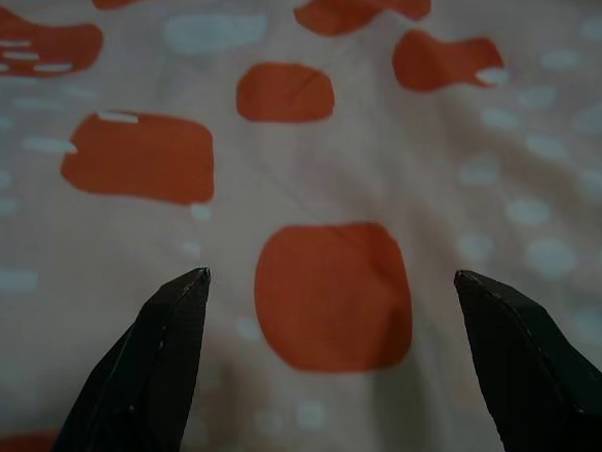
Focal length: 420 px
Depth comparison of the spot at pixel [81, 254] and the spot at pixel [351, 251]: the farther is the spot at pixel [351, 251].
The camera's distance to the spot at pixel [283, 384] comes out to 0.14 meters.
The image puts the spot at pixel [107, 439] at a depth of 0.06 meters.
